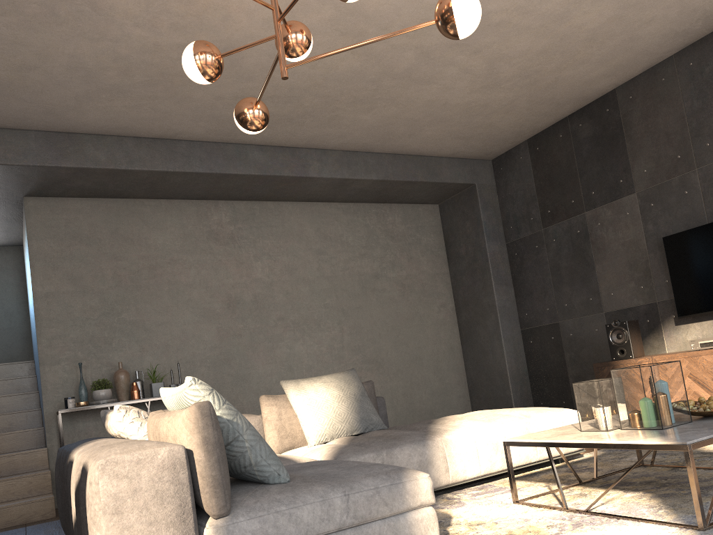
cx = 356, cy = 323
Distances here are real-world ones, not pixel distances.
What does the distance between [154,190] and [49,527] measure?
10.2ft

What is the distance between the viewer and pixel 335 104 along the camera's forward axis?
207 inches

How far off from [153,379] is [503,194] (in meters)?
4.36

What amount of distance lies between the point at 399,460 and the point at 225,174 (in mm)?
3591

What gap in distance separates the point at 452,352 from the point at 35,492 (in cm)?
464

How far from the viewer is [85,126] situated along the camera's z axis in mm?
4998

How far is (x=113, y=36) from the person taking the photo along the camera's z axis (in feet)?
12.7

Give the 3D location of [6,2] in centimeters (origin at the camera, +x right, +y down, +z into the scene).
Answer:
(-195, -179, 343)

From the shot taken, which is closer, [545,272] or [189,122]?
[189,122]

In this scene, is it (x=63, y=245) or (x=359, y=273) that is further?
(x=359, y=273)

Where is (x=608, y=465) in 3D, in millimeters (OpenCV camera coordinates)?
(1418, 798, 3463)

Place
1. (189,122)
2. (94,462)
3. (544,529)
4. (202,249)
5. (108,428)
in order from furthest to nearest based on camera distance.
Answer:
(202,249)
(189,122)
(108,428)
(544,529)
(94,462)

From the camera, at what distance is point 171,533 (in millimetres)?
1759

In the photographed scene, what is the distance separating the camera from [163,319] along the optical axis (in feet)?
19.4

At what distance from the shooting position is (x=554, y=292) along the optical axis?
6.59m

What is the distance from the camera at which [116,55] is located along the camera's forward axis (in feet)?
13.4

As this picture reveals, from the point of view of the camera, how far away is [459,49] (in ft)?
15.2

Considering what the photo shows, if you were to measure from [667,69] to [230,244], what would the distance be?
4.34 metres

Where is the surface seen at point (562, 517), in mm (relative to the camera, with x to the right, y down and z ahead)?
(840, 789, 2510)

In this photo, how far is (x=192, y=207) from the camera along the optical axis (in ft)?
20.4

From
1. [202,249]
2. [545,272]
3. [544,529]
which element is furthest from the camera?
[545,272]

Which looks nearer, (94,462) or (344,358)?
(94,462)

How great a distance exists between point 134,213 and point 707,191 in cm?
512
